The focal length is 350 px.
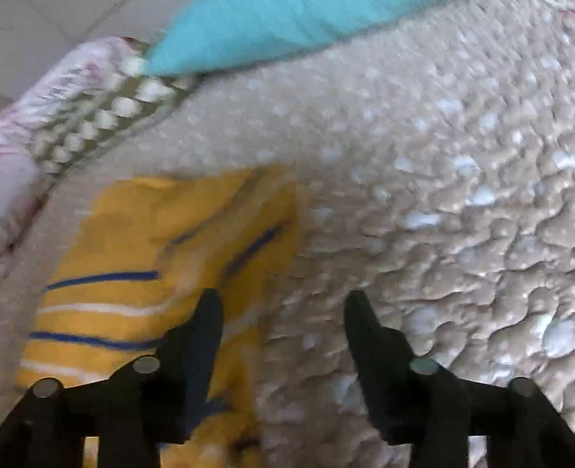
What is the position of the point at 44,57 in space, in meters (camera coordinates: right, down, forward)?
(-1.518, -1.060, 1.585)

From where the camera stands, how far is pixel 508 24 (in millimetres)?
232

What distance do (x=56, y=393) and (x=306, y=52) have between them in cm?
40.5

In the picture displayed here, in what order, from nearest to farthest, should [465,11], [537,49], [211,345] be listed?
[211,345]
[537,49]
[465,11]

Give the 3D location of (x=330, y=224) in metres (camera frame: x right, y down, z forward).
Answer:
(0.026, -0.006, 0.212)

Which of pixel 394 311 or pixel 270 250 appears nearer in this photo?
pixel 394 311

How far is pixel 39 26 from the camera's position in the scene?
4.988 feet

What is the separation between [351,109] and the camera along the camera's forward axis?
26.9 centimetres

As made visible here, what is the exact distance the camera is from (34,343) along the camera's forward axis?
0.622 feet

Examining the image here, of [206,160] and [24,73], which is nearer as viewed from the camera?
[206,160]

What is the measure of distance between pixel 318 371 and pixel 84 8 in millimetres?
2401

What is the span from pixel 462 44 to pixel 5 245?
32.47 inches

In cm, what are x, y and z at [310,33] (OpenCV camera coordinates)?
(2.5, -21.2, 33.0)

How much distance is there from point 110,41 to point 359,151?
4.071 feet

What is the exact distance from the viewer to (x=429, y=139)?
0.210 metres

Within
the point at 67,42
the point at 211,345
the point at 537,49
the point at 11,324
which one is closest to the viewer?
the point at 211,345

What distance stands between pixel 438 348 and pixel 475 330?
1.8 cm

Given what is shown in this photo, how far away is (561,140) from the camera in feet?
0.504

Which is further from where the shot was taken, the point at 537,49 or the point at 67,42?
the point at 67,42

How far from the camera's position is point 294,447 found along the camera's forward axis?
142mm

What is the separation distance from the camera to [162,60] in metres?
0.355

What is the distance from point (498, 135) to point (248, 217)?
163 mm

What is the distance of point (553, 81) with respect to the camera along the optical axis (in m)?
0.175
